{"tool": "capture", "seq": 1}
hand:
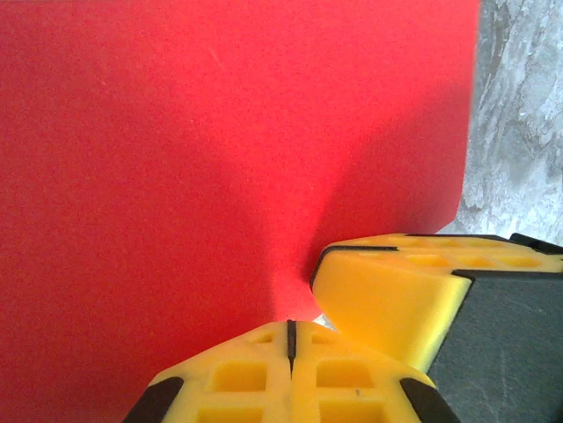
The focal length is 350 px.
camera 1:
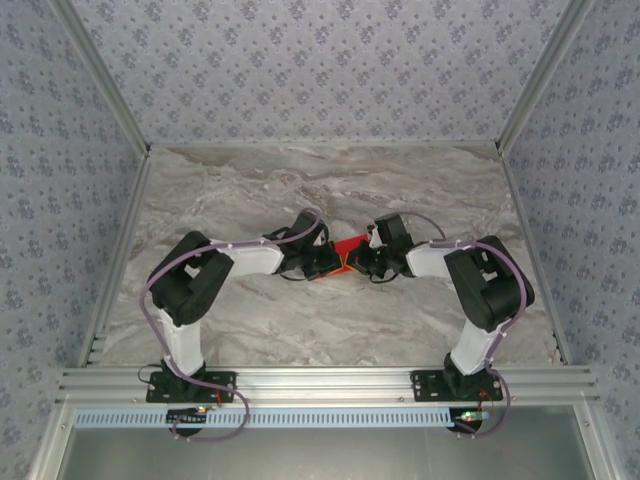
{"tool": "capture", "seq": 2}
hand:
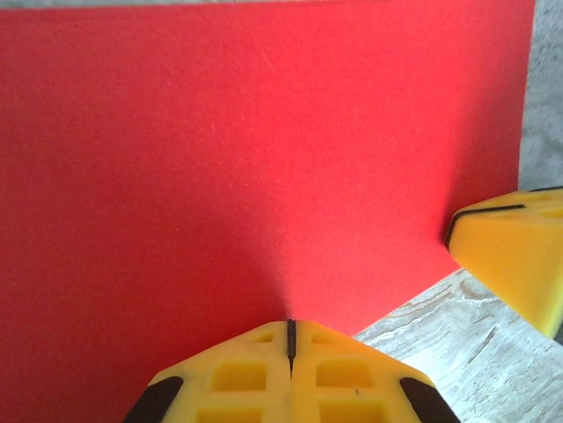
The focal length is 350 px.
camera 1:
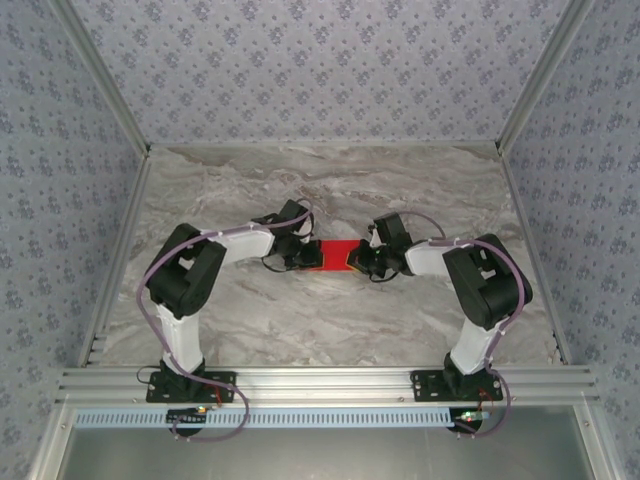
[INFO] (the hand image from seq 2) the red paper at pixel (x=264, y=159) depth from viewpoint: 7.9 centimeters
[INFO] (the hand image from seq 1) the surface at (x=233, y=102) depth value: 7.9 centimeters
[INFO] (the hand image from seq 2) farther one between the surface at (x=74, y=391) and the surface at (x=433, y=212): the surface at (x=433, y=212)
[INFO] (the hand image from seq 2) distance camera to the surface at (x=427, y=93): 10.2 centimeters
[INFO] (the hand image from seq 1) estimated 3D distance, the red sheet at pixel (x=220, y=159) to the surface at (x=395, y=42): 7.3 centimeters
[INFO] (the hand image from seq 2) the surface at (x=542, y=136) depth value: 14.6 centimeters
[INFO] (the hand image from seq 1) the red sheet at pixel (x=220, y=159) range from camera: 8.0 centimeters
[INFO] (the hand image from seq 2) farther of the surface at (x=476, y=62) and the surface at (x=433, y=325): the surface at (x=433, y=325)
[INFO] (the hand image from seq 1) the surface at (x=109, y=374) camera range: 7.7 centimeters
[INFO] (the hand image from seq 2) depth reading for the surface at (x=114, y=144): 6.3 centimeters
